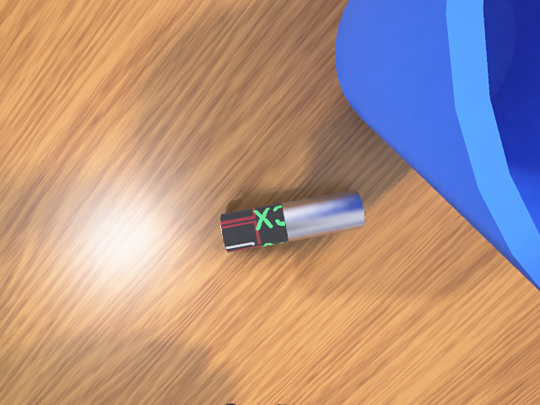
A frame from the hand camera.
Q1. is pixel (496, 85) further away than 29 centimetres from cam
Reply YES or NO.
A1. NO.

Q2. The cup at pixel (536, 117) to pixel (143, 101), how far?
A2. ~12.4 centimetres.

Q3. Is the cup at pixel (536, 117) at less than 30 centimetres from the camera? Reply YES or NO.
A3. YES.

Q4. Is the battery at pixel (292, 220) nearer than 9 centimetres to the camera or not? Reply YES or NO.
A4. NO.

